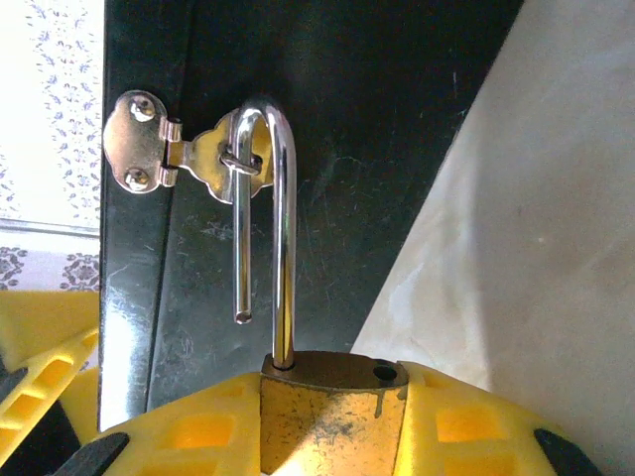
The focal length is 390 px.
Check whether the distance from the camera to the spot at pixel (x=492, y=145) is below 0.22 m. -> Yes
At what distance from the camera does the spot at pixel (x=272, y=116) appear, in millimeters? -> 78 mm
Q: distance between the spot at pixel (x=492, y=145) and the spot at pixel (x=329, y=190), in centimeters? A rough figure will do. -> 4 cm
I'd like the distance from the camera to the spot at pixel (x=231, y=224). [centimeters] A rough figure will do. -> 11 cm
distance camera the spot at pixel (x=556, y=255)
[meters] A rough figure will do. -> 0.08 m
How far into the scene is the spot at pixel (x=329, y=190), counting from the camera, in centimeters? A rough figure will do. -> 11 cm
